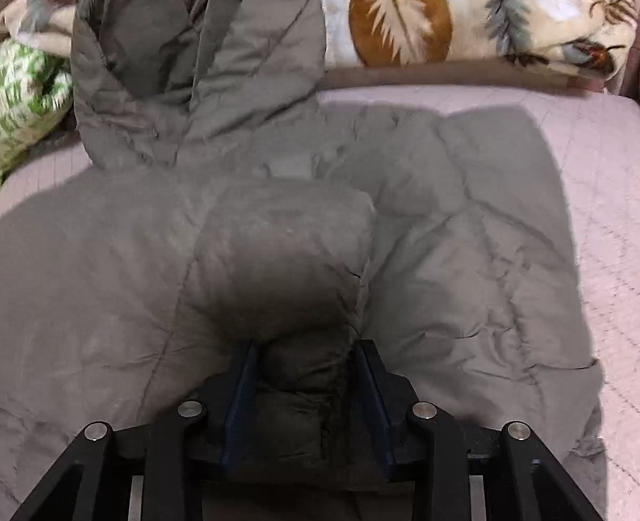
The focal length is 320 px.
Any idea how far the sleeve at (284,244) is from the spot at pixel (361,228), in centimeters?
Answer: 2.9 centimeters
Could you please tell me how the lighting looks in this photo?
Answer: Fairly soft and a little dim.
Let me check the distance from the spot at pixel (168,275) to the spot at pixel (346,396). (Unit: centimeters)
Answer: 8.9 centimeters
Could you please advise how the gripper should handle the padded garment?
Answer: Pinch a fold of the soft fabric gently and lift slowly so it doesn't snag or tear.
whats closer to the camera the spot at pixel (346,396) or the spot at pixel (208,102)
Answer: the spot at pixel (346,396)
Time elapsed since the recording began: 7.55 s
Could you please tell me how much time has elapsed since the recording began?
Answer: 7.55 s
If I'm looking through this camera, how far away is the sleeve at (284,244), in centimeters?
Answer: 11.9 centimeters
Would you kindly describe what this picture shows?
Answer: Two black gripper jaws are positioned over a grey padded, hooded jacket lying on a pale pink quilted surface, with patterned fabrics behind it.
